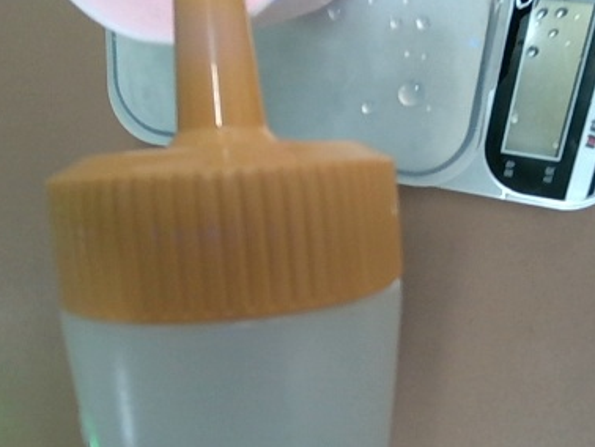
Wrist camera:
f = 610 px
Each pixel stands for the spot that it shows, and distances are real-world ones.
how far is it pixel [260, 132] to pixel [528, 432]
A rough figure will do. About 250 millimetres
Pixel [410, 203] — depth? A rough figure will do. About 264 millimetres
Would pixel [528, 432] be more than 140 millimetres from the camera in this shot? Yes
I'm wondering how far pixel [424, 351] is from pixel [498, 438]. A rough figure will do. About 58 millimetres
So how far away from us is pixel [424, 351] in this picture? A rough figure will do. About 283 millimetres
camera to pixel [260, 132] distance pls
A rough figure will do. About 87 millimetres
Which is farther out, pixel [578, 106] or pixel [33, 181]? Pixel [33, 181]
